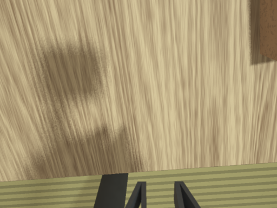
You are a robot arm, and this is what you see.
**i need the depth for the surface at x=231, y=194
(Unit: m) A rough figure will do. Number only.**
1.22

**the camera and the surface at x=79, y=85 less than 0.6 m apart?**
yep

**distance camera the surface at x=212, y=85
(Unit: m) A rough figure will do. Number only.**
0.23

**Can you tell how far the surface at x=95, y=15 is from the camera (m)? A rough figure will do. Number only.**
0.21

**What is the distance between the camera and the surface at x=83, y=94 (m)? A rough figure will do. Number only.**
0.23

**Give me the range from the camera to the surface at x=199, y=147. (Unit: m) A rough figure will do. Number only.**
0.25

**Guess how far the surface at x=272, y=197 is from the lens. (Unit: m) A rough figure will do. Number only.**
1.22

